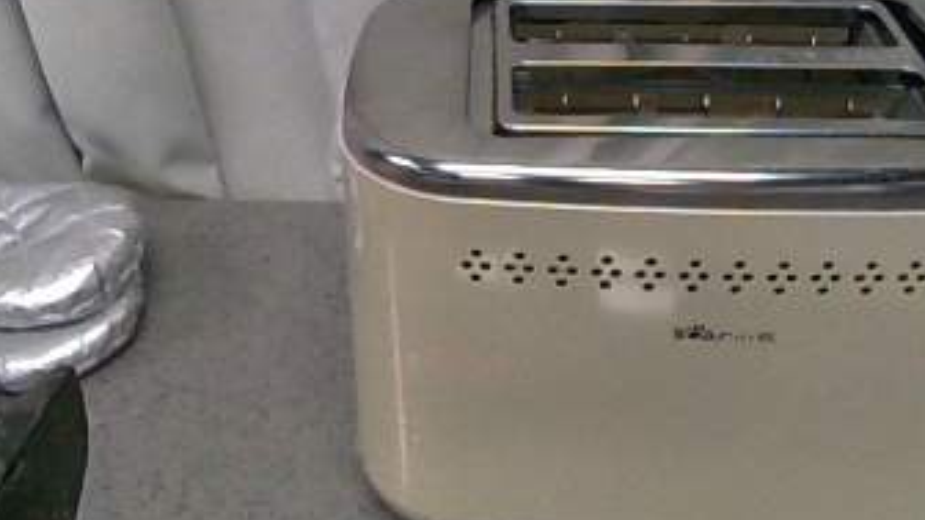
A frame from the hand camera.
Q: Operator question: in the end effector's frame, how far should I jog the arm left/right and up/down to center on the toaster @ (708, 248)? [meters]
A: Shift 0.076 m right and 0.119 m down.
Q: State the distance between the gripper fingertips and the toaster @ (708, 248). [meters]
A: 0.238 m in a straight line.
